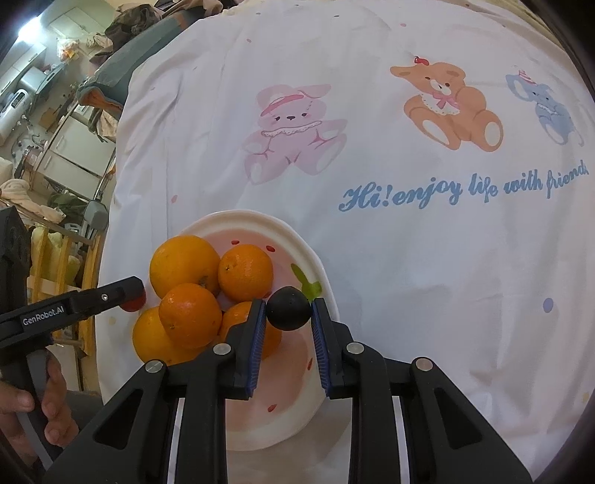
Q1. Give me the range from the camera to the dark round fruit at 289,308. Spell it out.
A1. Eleven centimetres

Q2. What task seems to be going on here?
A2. Round, fruit-like items seem to be being moved onto or off a plate with grippers.

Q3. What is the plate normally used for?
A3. Holding or serving food.

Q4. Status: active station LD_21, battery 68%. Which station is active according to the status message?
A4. The active station is LD_21.

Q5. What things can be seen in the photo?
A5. There is a white cloth printed with cartoon animals, a plate of orange fruit, a dark round object between black gripper jaws, and a hand holding another gripper.

